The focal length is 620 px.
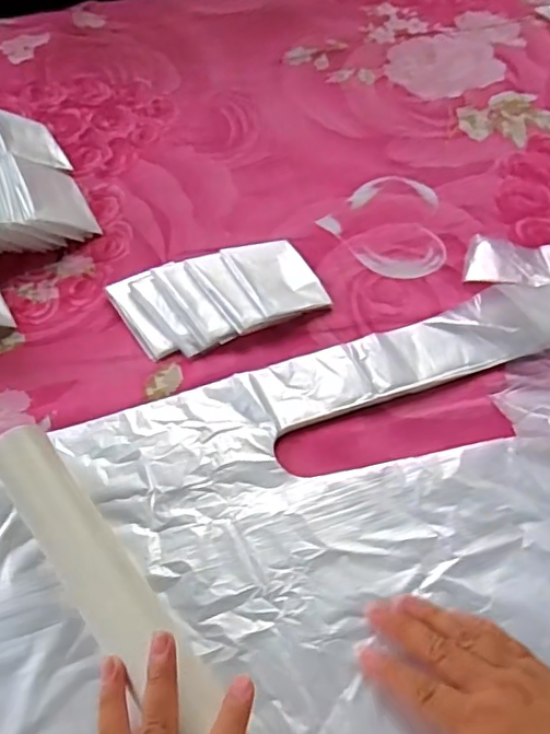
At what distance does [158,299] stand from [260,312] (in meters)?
0.083

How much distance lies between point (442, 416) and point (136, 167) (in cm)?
37.5

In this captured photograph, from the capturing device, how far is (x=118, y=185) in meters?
0.593

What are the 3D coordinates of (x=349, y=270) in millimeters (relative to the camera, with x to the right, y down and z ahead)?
(63, -81, 539)

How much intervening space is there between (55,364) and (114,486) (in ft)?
0.401

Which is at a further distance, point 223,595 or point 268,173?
point 268,173

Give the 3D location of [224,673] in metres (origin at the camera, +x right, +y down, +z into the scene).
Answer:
(-0.028, 0.173, 0.340)

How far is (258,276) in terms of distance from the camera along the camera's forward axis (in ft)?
1.672

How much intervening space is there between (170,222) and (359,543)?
1.086 ft

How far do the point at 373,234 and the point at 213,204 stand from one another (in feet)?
0.485

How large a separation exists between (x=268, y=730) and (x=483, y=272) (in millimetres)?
388

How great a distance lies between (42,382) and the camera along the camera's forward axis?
1.512 feet

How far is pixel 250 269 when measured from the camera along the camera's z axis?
0.514 meters

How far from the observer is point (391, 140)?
2.106 ft

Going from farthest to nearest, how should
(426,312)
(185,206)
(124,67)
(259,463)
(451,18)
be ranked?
1. (451,18)
2. (124,67)
3. (185,206)
4. (426,312)
5. (259,463)

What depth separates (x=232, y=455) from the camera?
1.392 ft

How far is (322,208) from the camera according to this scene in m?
0.584

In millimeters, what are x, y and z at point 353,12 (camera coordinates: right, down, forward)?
(95, -427, 790)

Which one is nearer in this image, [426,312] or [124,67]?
[426,312]

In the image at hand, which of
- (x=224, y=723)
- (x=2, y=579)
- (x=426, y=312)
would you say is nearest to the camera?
(x=224, y=723)

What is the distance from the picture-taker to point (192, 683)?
0.324 m

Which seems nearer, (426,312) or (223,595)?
(223,595)

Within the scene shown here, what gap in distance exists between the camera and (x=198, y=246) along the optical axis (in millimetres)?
547
